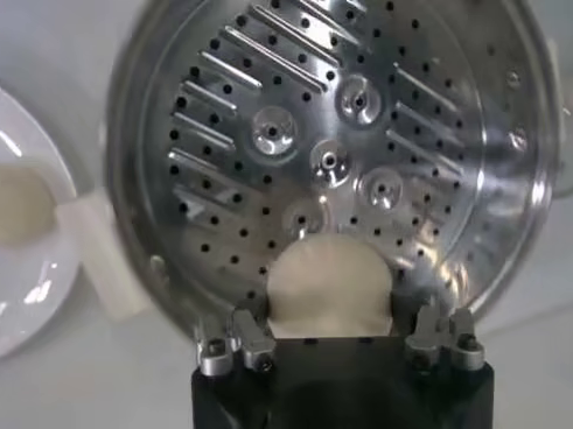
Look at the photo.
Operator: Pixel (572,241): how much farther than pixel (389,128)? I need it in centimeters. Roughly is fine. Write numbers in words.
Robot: twenty-three centimetres
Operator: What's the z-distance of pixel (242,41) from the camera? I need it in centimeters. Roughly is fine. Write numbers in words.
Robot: twenty-seven centimetres
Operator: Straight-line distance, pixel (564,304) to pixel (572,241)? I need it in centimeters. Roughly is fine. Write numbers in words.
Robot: ten centimetres
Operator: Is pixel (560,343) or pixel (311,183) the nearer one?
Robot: pixel (311,183)
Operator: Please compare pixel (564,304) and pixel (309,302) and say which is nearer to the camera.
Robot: pixel (309,302)
